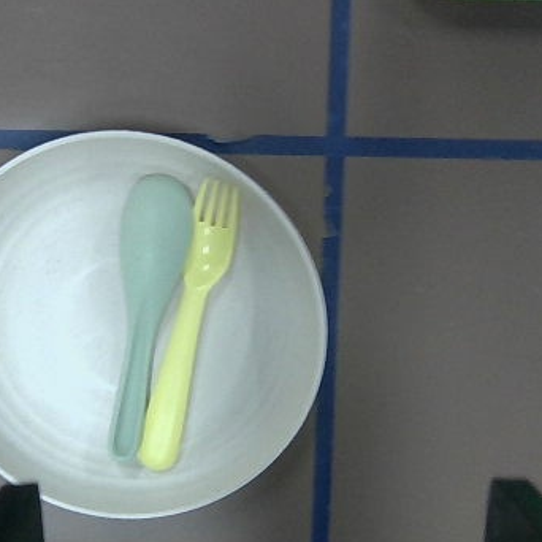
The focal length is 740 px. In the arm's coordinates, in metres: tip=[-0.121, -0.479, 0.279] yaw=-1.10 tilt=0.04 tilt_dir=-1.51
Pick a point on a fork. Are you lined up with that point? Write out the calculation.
Fork: at (216, 208)
Where the gripper would land: (226, 292)
Gap right in the image: about -0.005 m
Gap up in the image: about 0.046 m
Image right, in the arm's axes = (cos(yaw), sin(yaw)) = (cos(-1.10), sin(-1.10)) = (0.454, -0.891)
Image up, in the arm's axes = (-sin(yaw), cos(yaw)) = (0.891, 0.454)
Move = gap right * image right + gap up * image up = -0.005 * (0.454, -0.891) + 0.046 * (0.891, 0.454) = (0.039, 0.025) m
Goal = tip + move = (-0.121, -0.479) + (0.039, 0.025) = (-0.082, -0.454) m
Distance to move = sqrt(0.039^2 + 0.025^2) = 0.046 m
Lined up (within 0.02 m)? 0.046 >= 0.02, so no
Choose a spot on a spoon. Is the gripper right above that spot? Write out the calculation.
Spoon: at (156, 229)
Where the gripper would land: (226, 292)
Gap right in the image: about -0.036 m
Gap up in the image: about 0.036 m
Image right, in the arm's axes = (cos(yaw), sin(yaw)) = (cos(-1.10), sin(-1.10)) = (0.454, -0.891)
Image up, in the arm's axes = (-sin(yaw), cos(yaw)) = (0.891, 0.454)
Move = gap right * image right + gap up * image up = -0.036 * (0.454, -0.891) + 0.036 * (0.891, 0.454) = (0.016, 0.048) m
Goal = tip + move = (-0.121, -0.479) + (0.016, 0.048) = (-0.105, -0.431) m
Distance to move = sqrt(0.016^2 + 0.048^2) = 0.051 m
Lined up (within 0.02 m)? 0.051 >= 0.02, so no
